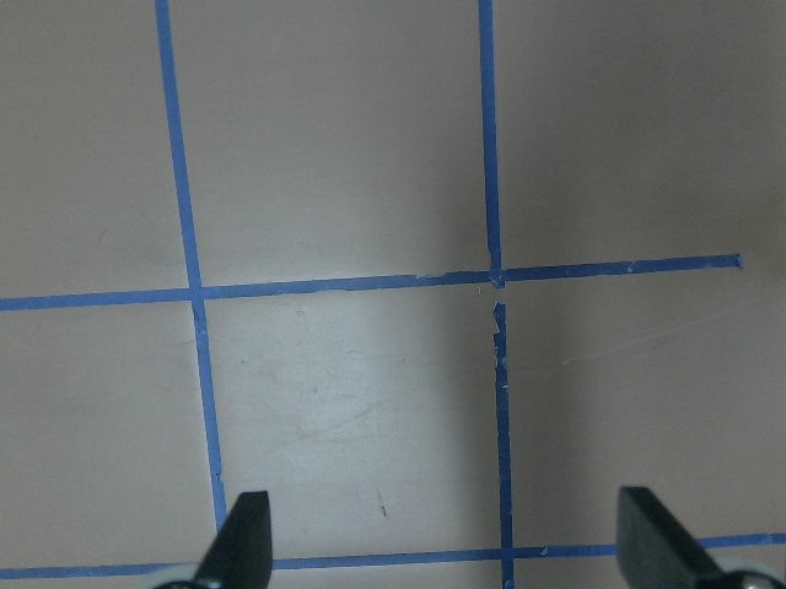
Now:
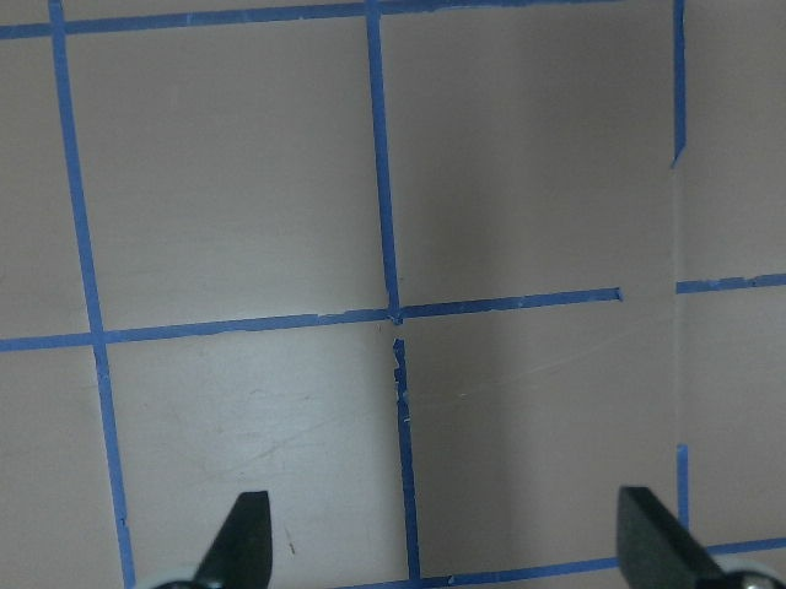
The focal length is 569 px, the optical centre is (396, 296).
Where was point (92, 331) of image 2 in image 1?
[191, 287]
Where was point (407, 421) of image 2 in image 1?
[505, 388]
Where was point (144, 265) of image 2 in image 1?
[243, 221]
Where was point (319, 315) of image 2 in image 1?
[419, 276]
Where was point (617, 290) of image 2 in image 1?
[736, 256]
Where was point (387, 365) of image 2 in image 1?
[487, 329]
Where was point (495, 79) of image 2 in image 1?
[616, 25]
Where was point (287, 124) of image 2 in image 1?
[392, 75]
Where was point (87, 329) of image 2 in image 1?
[186, 284]
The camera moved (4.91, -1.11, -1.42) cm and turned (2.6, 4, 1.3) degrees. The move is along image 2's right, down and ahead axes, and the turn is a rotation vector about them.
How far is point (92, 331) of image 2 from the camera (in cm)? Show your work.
In image 1: (191, 287)
Lens distortion: small
Without the rotation = (191, 287) rotated by (-2.6, -4, -1.3) degrees = (145, 318)
Disparity in x = 145 - 92 = 53 px
Pixels from centre = 145 - 396 = -251 px
Depth = (focal length * move right - pixels from centre * move ahead) / disparity = (569 * 4.91 - (-251) * (-1.42)) / 53 = (2793.79 - 356.42) / 53 = 2437.37 / 53 = 46.0 cm
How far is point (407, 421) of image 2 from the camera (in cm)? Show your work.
In image 1: (505, 388)
Lens distortion: small
Without the rotation = (505, 388) rotated by (-2.6, -4, -1.3) degrees = (467, 412)
Disparity in x = 467 - 407 = 60 px
Pixels from centre = 467 - 396 = 71 px
Depth = (focal length * move right - pixels from centre * move ahead) / disparity = (569 * 4.91 - 71 * (-1.42)) / 60 = (2793.79 - (-100.82)) / 60 = 2894.61 / 60 = 48.2 cm
